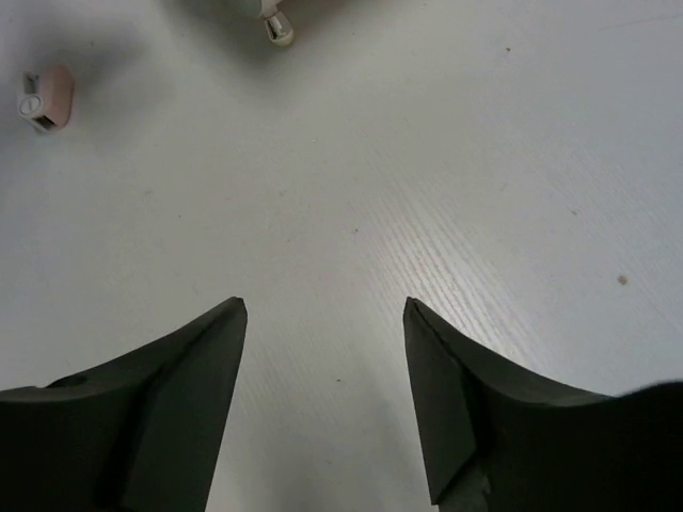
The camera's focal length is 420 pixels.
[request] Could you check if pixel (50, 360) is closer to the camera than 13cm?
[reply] No
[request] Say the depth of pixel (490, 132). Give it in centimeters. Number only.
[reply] 32.7
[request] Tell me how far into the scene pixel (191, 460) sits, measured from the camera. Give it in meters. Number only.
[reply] 0.100
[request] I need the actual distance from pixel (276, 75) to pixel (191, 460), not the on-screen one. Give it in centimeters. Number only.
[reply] 35.3
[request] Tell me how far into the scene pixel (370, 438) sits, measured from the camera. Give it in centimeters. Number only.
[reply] 27.6
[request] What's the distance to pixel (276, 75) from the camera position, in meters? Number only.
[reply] 0.377
